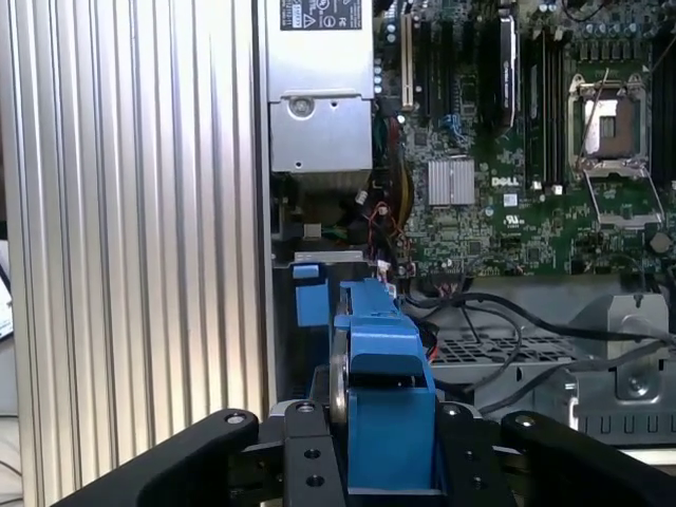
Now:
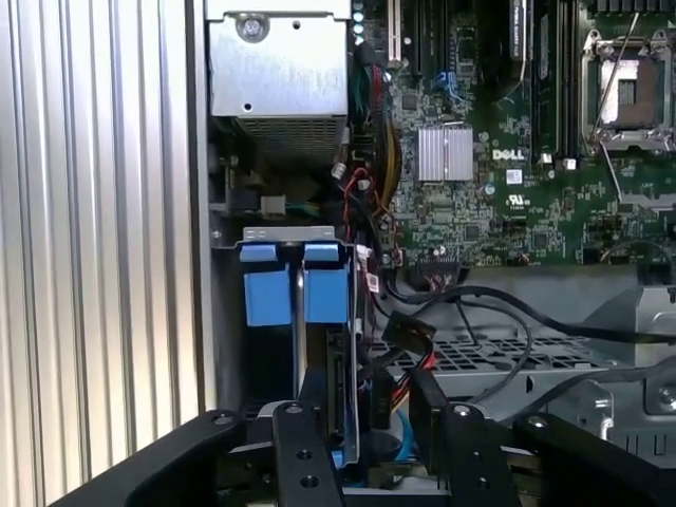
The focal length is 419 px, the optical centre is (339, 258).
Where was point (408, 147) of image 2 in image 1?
[419, 176]
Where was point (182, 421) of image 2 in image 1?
[230, 407]
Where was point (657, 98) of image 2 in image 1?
[634, 131]
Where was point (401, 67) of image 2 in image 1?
[413, 109]
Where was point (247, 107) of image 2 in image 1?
[298, 164]
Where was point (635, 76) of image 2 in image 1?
[614, 113]
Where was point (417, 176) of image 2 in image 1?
[428, 201]
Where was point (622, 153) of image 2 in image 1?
[603, 179]
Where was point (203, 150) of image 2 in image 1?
[267, 197]
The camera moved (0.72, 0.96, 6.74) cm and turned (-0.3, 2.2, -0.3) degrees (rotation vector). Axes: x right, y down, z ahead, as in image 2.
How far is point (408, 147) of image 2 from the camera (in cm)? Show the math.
In image 1: (419, 176)
Lens distortion: small
Without the rotation = (419, 176) rotated by (0.3, -2.2, 0.3) degrees = (403, 175)
Shift in y = 175 − 147 = 28 px
Pixels from centre = 175 − 258 = -83 px
Depth = (focal length × move down − pixels from centre × move ahead) ÷ shift = (419 × 0.96 − (-83) × 6.74) ÷ 28 = (402.24 − (-559.42)) ÷ 28 = 961.66 ÷ 28 = 34.3 cm
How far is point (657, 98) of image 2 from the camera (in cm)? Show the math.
In image 1: (634, 131)
Lens distortion: small
Without the rotation = (634, 131) rotated by (0.3, -2.2, 0.3) degrees = (612, 133)
Shift in x = 612 − 657 = -45 px
Pixels from centre = 612 − 339 = 273 px
Depth = (focal length × move right − pixels from centre × move ahead) ÷ shift = (419 × 0.72 − 273 × 6.74) ÷ (-45) = (301.68 − 1840.02) ÷ (-45) = -1538.34 ÷ (-45) = 34.2 cm
